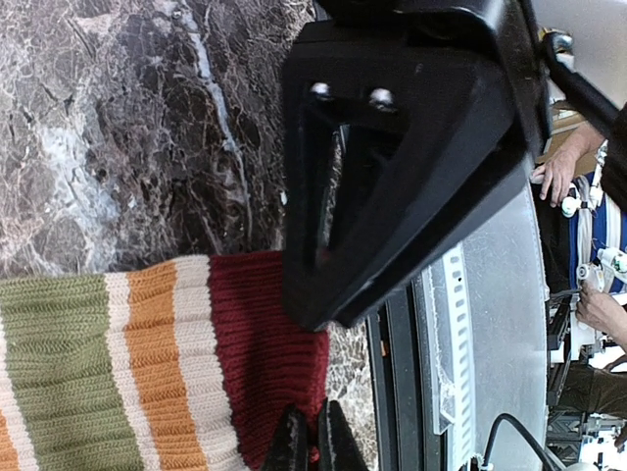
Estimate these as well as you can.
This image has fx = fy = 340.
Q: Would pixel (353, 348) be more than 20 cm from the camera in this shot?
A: No
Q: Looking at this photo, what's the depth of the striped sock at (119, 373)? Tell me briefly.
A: 7.4 cm from the camera.
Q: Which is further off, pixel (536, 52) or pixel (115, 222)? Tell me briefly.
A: Pixel (115, 222) is further.
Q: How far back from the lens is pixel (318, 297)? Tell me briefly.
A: Close to 8.7 cm.
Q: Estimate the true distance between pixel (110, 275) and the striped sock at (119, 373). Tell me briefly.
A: That's roughly 2.6 cm.
